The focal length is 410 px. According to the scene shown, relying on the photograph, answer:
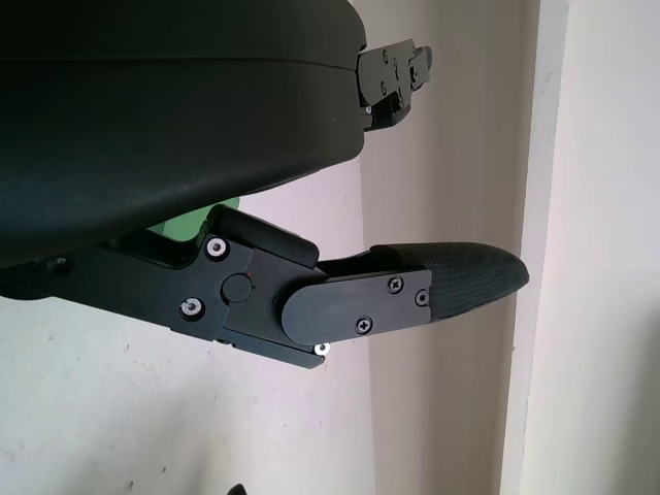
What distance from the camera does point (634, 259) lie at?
44.0cm

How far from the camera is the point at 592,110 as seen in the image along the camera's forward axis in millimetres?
409

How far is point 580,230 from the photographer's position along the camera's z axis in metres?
0.447

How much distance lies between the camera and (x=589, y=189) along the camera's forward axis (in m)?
0.431

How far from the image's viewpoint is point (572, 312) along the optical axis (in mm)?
480

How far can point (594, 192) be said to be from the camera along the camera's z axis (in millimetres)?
431

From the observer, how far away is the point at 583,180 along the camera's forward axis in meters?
0.431
